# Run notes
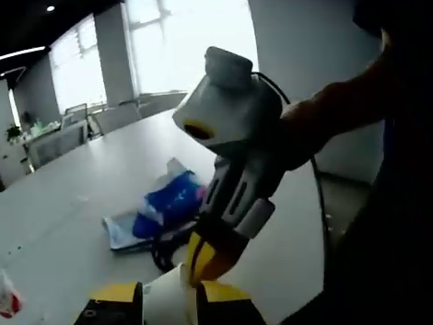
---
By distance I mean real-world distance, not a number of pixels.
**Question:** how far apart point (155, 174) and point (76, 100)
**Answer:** 3.86 meters

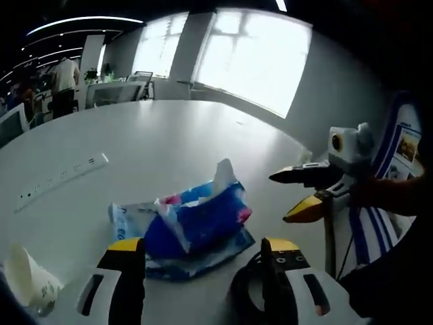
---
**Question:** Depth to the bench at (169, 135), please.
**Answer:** 0.46 meters

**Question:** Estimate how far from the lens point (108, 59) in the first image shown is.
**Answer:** 2.49 meters

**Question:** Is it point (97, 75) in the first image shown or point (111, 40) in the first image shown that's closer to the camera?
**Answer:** point (111, 40) in the first image shown

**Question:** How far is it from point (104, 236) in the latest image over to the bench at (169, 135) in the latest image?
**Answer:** 0.37 meters

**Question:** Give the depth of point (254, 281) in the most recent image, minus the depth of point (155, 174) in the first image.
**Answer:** -0.40 meters

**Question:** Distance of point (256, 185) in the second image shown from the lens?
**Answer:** 0.36 meters

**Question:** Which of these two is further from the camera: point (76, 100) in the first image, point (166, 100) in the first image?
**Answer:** point (76, 100) in the first image

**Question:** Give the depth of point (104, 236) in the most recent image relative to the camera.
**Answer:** 0.16 meters

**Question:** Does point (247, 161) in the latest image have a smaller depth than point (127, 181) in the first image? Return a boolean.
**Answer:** true

